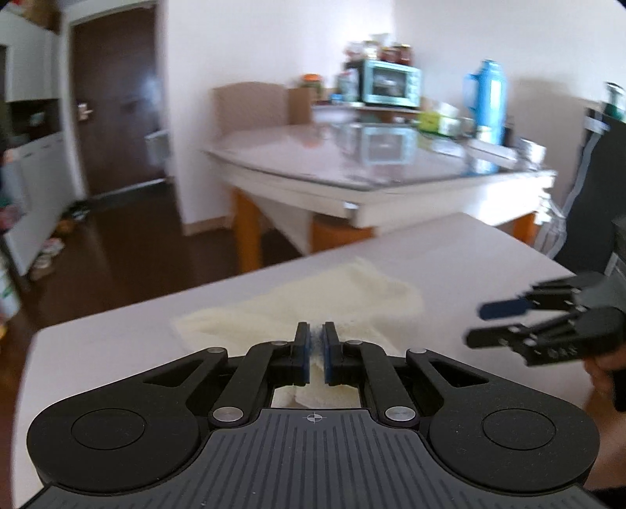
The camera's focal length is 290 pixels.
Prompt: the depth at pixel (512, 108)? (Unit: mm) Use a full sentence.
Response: Along the camera's viewing axis, pixel (512, 108) is 1198 millimeters out.

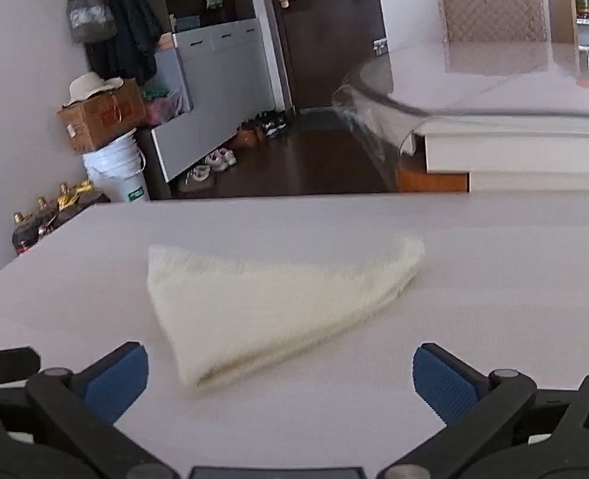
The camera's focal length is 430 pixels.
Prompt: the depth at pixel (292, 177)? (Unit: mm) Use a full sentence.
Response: Along the camera's viewing axis, pixel (292, 177) is 2460 millimeters out.

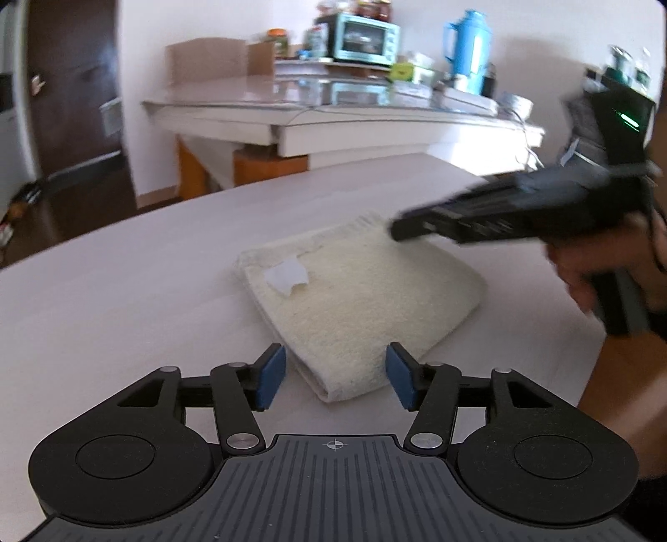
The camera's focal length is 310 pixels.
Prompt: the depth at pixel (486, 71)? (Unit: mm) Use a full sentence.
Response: Along the camera's viewing axis, pixel (486, 71) is 708 millimeters out.

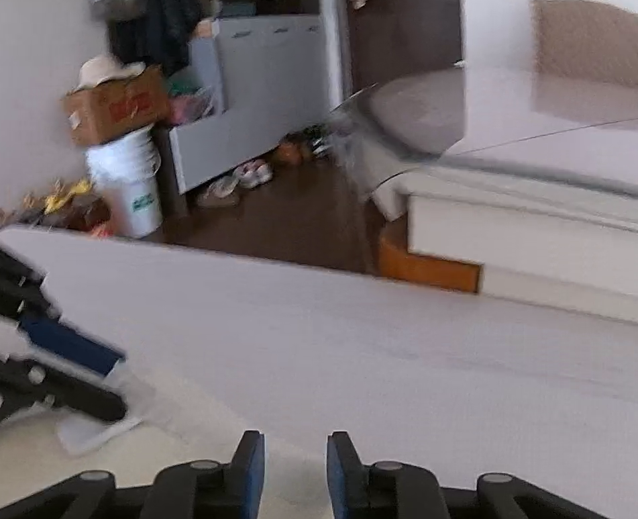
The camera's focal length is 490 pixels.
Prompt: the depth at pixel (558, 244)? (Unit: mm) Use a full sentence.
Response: Along the camera's viewing axis, pixel (558, 244) is 280 millimeters out.

